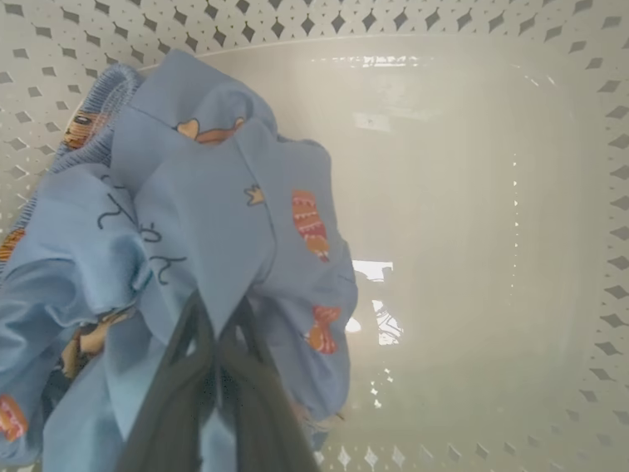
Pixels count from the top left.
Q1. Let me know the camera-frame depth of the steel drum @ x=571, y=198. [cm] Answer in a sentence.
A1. I don't see any steel drum in this image.

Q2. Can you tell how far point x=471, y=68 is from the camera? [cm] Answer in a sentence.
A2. The estimated depth of point x=471, y=68 from the camera is 18.2cm.

